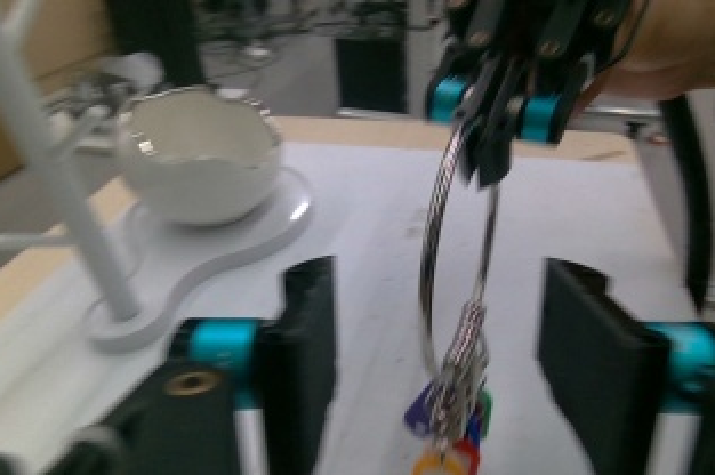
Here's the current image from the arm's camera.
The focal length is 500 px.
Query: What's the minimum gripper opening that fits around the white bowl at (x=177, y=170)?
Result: 0.120 m, roughly.
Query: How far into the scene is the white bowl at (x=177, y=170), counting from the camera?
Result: I'd say 0.366 m.
